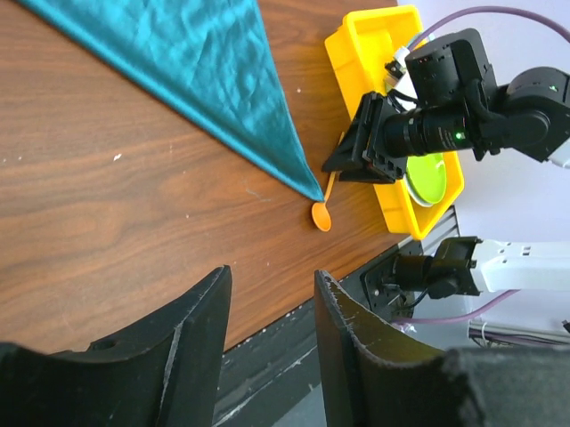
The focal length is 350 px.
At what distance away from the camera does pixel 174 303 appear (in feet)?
0.326

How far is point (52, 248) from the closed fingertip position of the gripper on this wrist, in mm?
232

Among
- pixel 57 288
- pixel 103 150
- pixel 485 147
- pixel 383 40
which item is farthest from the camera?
pixel 383 40

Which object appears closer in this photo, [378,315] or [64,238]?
[64,238]

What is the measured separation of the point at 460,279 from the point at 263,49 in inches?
16.71

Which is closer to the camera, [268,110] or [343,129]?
[268,110]

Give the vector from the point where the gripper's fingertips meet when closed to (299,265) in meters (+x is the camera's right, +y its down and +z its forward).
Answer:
(0.020, 0.042, 0.324)

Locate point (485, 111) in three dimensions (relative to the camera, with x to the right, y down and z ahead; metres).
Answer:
(0.192, -0.103, 0.338)

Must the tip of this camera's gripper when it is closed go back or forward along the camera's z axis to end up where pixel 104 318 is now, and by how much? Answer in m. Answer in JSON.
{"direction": "forward", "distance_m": 0.157}

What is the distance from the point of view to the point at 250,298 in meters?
0.413

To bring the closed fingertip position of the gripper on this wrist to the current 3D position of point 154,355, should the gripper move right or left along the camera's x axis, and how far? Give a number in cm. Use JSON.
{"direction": "left", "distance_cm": 1.6}

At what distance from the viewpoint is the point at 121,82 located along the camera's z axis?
0.331 meters

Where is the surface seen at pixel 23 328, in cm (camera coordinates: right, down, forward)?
(-20.8, 8.7, 26.7)

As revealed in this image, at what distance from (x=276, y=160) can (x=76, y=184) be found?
0.757 ft

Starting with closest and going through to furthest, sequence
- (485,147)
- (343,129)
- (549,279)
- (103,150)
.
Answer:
(103,150), (485,147), (549,279), (343,129)

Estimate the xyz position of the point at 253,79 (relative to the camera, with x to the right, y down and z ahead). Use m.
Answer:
(-0.048, -0.174, 0.440)

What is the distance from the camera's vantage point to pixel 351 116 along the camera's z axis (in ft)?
1.870

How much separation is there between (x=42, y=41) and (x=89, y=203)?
0.461 ft

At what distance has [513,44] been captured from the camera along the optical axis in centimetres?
65.6

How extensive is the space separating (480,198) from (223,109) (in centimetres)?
62.7

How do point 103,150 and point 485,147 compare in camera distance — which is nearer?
point 103,150

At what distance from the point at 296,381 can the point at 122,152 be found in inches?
13.40

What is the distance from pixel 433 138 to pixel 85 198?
1.191ft

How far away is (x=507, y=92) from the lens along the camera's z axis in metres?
0.346

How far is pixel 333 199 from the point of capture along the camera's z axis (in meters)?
0.531

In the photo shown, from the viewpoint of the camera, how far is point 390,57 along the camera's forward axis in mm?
662

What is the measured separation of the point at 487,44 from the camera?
684 mm
